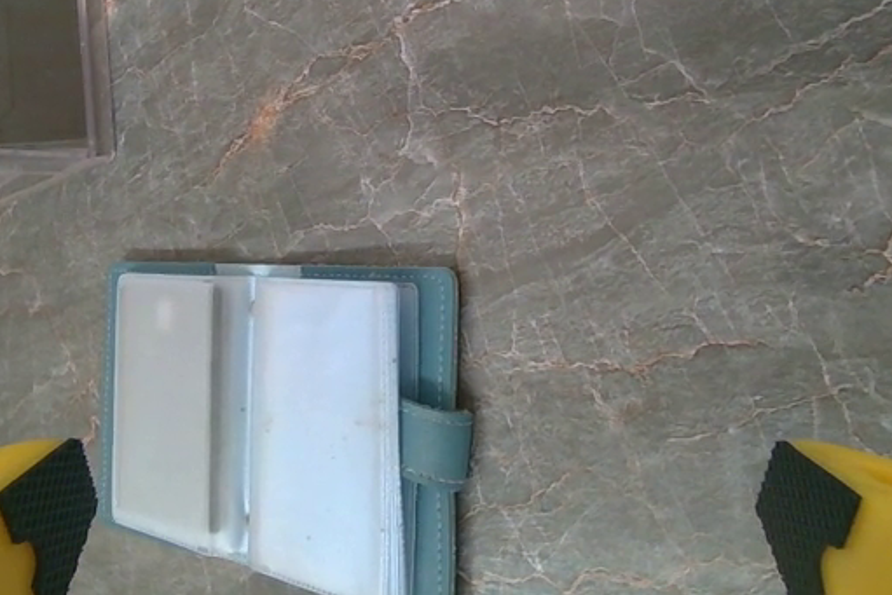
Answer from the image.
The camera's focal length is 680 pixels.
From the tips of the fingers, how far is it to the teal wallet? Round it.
5 inches.
